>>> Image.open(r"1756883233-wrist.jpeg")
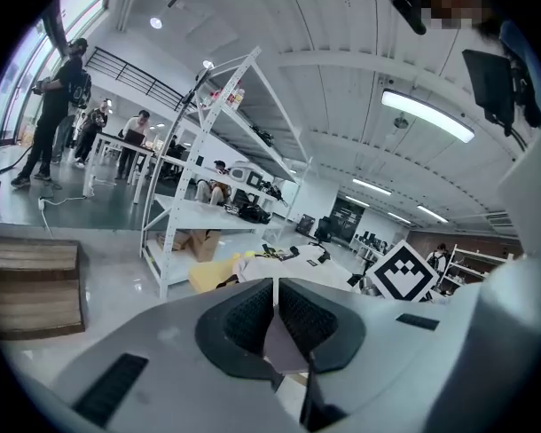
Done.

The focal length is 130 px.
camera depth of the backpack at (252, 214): 1.76 m
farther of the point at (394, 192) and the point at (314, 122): The point at (394, 192)
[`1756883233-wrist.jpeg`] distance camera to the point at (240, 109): 1.34 m
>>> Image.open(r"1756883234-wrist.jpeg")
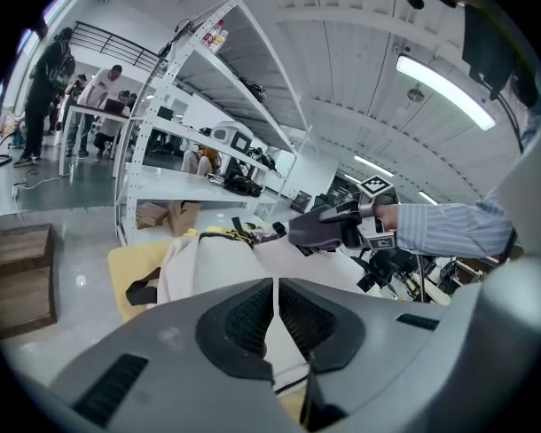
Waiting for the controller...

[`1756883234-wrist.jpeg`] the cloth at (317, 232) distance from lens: 0.34 m
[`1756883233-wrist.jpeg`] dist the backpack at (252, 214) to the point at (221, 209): 0.41 m
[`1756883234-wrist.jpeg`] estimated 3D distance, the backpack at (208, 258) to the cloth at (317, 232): 0.26 m
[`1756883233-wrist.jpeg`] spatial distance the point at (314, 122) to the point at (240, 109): 1.95 m
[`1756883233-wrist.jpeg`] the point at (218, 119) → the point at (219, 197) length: 1.76 m
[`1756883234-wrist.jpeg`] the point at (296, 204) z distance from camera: 5.39 m
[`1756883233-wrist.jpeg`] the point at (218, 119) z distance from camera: 0.87 m
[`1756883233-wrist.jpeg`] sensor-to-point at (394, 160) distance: 2.18 m
